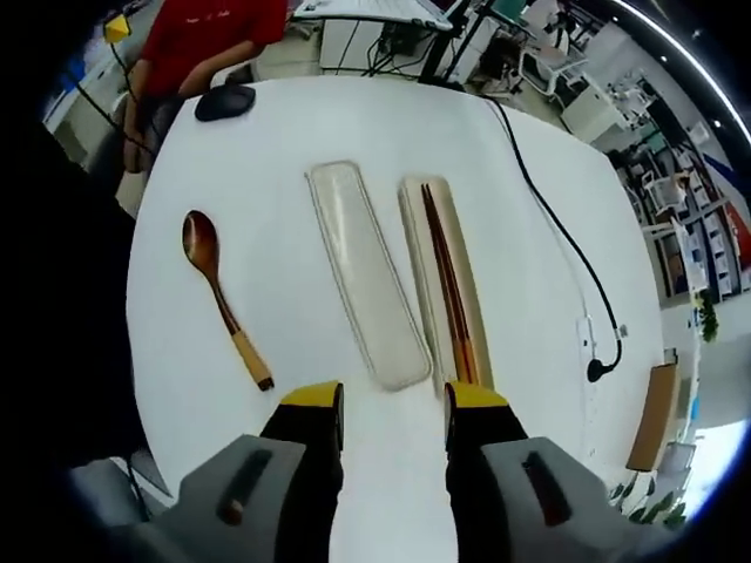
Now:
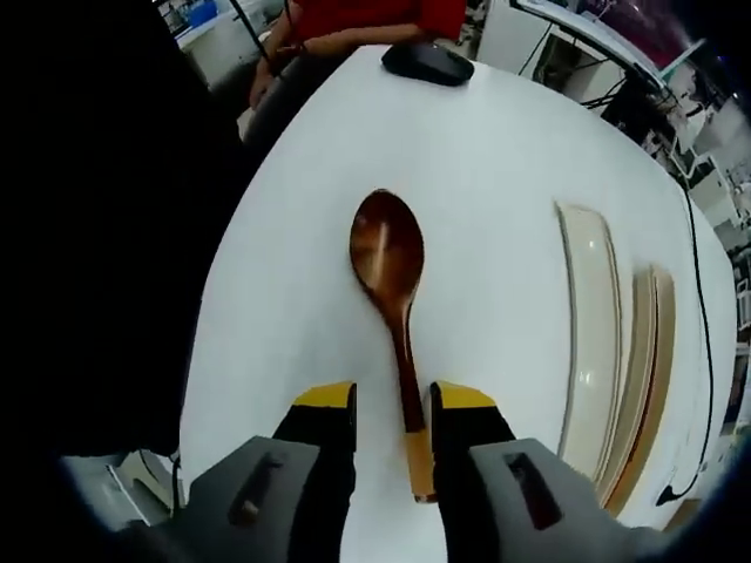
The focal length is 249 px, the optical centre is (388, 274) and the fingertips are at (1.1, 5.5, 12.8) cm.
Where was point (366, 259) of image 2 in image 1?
[192, 251]
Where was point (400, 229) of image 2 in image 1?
[203, 229]
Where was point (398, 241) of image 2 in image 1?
[206, 235]
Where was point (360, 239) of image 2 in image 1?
[186, 241]
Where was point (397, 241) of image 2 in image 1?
[205, 235]
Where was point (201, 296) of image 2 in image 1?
[127, 326]
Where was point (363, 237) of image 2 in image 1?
[186, 239]
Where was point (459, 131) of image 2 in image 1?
[241, 150]
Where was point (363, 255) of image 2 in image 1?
[188, 248]
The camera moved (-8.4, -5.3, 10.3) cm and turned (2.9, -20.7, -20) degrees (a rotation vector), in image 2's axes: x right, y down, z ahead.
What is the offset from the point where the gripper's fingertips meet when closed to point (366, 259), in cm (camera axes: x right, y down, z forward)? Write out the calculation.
Match in image 1: (192, 251)
Lens distortion: too large to triangulate
Depth ≈ 13.3 cm
Right of the camera = (x − centre x) × depth / focal length = (366 − 388) × 13.3 / 249 = -1.2 cm
Down from the camera = (y − centre y) × depth / focal length = (259 − 274) × 13.3 / 249 = -0.8 cm
From the fingertips = (right, down, depth) − fingertips = (-1.2, -0.8, 13.3) − (1.1, 5.5, 12.8) = (-2.3, -6.3, 0.5) cm
If I closed now, would that point be between the fingertips? no
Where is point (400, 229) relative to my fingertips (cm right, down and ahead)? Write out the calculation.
Match in image 1: (203, 229)
Lens distortion: too large to triangulate
Depth ≈ 13.3 cm
Right of the camera = (x − centre x) × depth / focal length = (400 − 388) × 13.3 / 249 = 0.6 cm
Down from the camera = (y − centre y) × depth / focal length = (229 − 274) × 13.3 / 249 = -2.4 cm
From the fingertips = (right, down, depth) − fingertips = (0.6, -2.4, 13.3) − (1.1, 5.5, 12.8) = (-0.5, -7.9, 0.5) cm
If I closed now, would that point be between the fingertips? no
